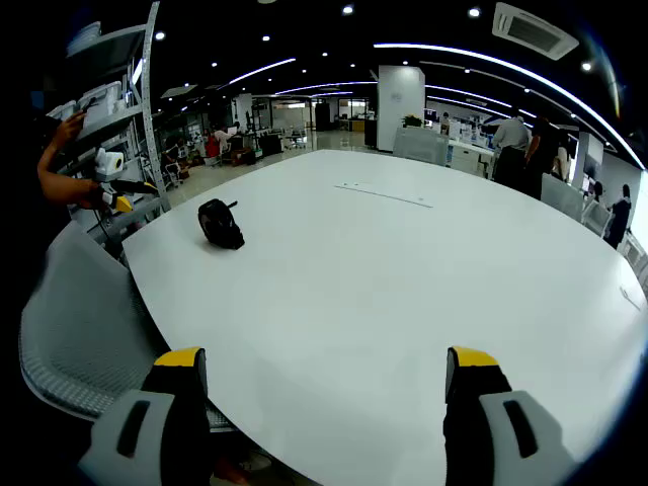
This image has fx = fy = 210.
Quick one: depth of the point at (x=365, y=422)?
148 millimetres
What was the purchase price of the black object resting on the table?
The price of the black object cannot be determined from the photo.
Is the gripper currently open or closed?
Open
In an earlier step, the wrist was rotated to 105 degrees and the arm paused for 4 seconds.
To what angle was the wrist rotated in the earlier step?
The wrist was rotated to 105 degrees.
What is the depth value of the tape measure @ (x=220, y=222)?
347 millimetres
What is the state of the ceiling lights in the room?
Switched on
